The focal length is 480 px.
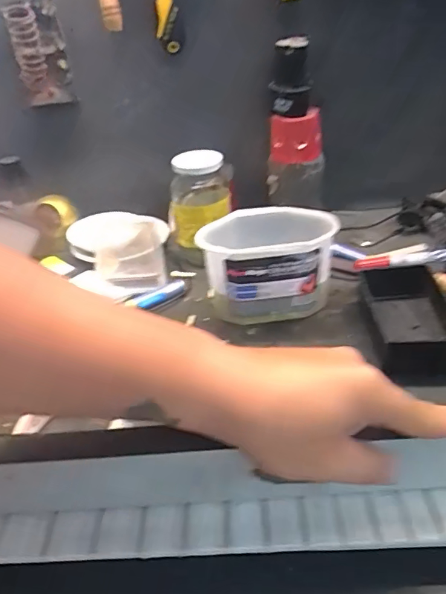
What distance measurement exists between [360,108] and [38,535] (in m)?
0.640

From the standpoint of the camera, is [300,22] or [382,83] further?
[382,83]

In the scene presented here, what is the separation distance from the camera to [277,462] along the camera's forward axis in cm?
27.2

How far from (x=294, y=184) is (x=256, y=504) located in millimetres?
453

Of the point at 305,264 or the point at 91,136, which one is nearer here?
the point at 305,264

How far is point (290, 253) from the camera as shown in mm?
476

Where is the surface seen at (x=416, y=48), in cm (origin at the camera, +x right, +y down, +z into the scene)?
(26.6, -34.1, 65.6)

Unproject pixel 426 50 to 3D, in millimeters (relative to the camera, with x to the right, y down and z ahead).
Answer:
(278, -338, 653)

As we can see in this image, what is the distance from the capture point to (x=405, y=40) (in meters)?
0.649

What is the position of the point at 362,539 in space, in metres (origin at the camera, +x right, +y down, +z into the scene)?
(0.089, 0.154, 0.304)

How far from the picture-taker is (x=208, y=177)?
22.79 inches

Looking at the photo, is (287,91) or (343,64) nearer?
(287,91)

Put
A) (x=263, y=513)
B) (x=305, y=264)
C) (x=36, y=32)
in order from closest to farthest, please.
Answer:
(x=263, y=513), (x=305, y=264), (x=36, y=32)

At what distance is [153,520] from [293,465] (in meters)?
0.115

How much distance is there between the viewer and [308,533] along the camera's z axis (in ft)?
1.002

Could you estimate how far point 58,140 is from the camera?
67.4 centimetres

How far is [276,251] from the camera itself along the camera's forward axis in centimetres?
47.4

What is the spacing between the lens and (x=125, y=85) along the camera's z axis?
647mm

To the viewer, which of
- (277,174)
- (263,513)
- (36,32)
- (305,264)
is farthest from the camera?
(277,174)

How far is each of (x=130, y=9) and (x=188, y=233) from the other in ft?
0.917

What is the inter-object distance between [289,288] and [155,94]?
346mm

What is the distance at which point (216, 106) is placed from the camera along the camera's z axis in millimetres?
657

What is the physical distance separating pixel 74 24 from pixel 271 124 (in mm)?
282
